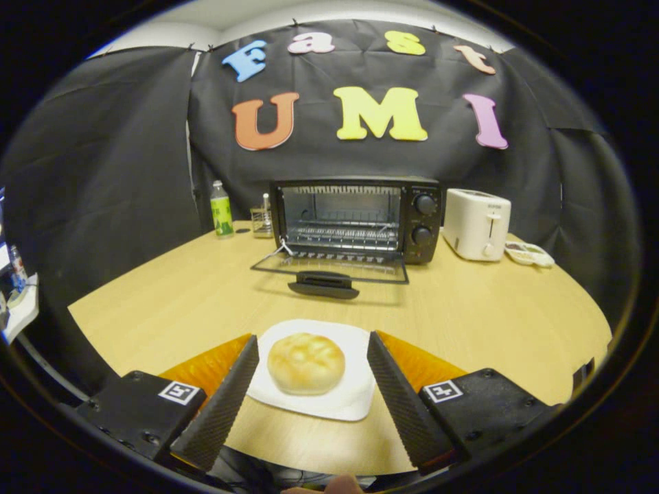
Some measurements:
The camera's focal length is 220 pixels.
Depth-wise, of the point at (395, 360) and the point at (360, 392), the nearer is the point at (395, 360).
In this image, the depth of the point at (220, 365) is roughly 3.6 inches.
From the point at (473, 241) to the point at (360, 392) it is 16.7 inches.
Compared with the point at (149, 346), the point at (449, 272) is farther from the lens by 7.8 inches.
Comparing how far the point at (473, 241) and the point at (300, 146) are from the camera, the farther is the point at (300, 146).
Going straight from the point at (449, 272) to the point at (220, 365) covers 17.2 inches.
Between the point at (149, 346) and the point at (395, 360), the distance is 12.7 inches.
